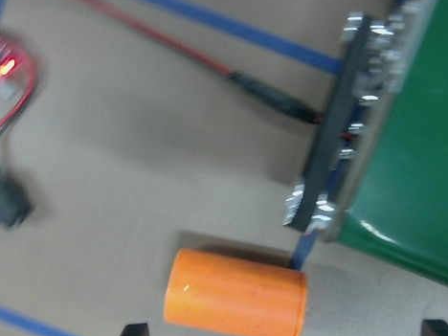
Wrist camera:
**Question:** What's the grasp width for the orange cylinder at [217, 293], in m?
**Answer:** 0.043 metres

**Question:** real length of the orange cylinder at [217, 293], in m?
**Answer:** 0.080 metres

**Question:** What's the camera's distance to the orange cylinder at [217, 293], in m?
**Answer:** 0.257 metres

